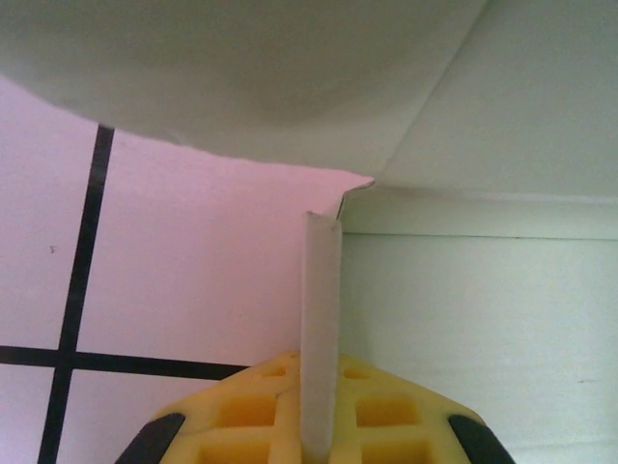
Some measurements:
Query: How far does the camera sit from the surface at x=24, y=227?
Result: about 8.8 centimeters
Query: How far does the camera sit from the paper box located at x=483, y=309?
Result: about 9.6 centimeters
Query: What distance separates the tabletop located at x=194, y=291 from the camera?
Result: about 9.3 centimeters
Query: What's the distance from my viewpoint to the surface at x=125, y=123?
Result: about 9.7 centimeters
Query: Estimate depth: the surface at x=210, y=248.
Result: about 9.4 centimeters
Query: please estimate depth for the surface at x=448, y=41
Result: about 10.1 centimeters
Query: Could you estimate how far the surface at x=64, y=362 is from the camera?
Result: about 8.7 centimeters
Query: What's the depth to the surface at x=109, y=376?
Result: about 8.8 centimeters
